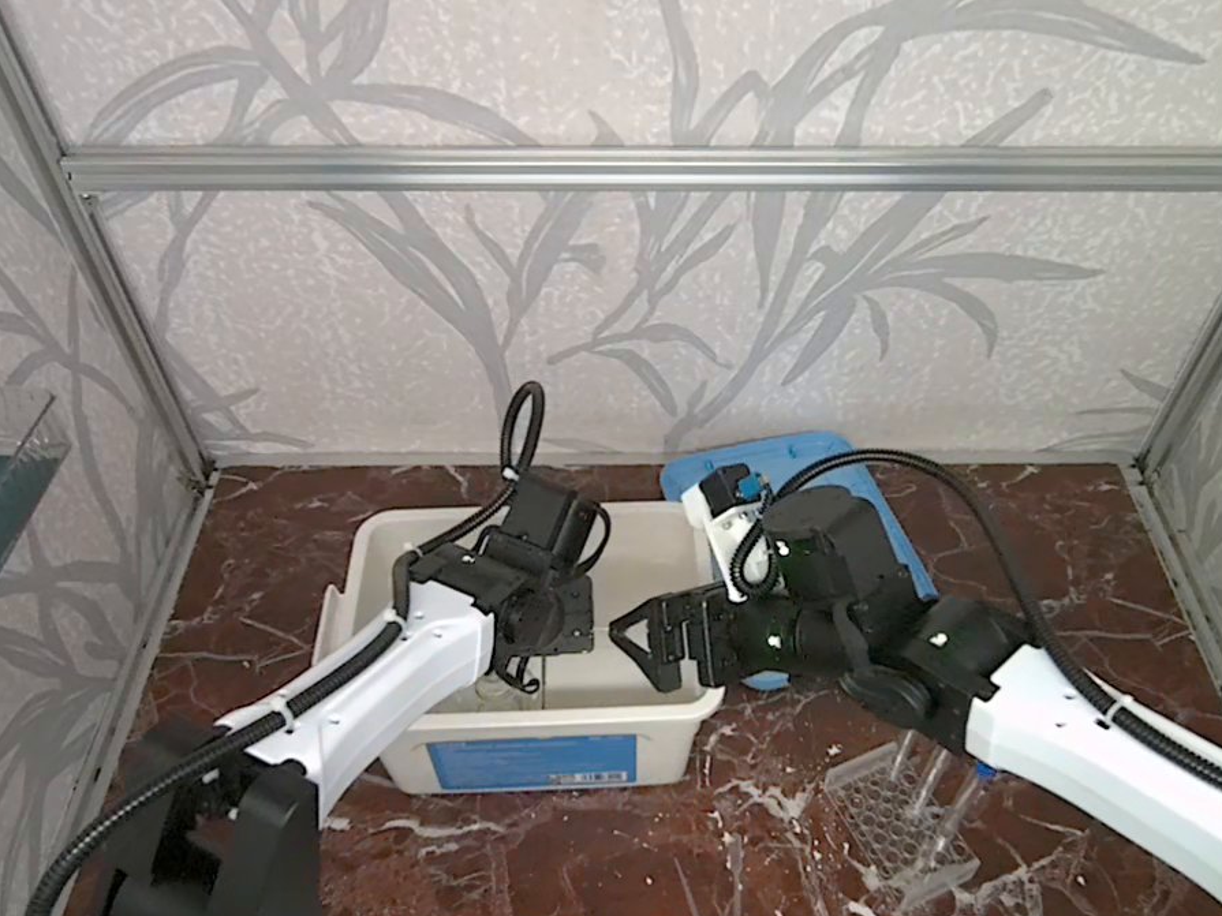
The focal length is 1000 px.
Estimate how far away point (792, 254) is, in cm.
107.0
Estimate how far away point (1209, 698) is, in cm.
103.3
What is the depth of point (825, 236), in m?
1.06
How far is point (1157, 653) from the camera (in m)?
1.06
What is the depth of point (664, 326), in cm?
113.7
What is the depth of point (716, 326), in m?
1.14
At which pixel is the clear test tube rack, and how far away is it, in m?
(894, 811), 0.923 m
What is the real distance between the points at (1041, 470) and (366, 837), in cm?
89.2
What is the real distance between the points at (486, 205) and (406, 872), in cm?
65.3
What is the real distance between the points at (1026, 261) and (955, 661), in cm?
68.5
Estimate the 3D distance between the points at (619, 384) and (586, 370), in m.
0.04
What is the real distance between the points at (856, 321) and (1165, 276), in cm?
33.2
